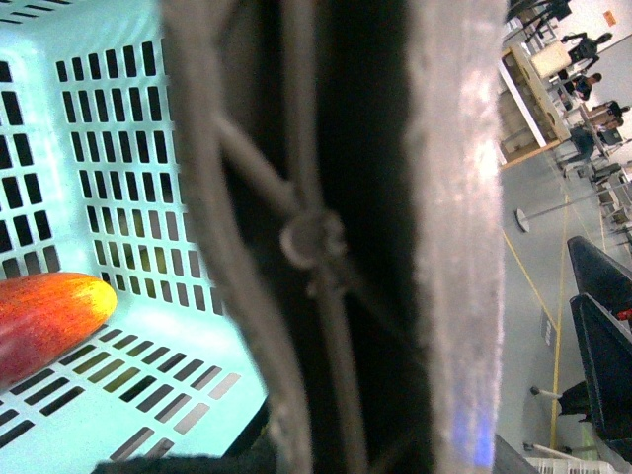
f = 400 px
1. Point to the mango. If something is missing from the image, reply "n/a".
(43, 307)
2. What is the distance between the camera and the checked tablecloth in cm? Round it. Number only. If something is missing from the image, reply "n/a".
n/a
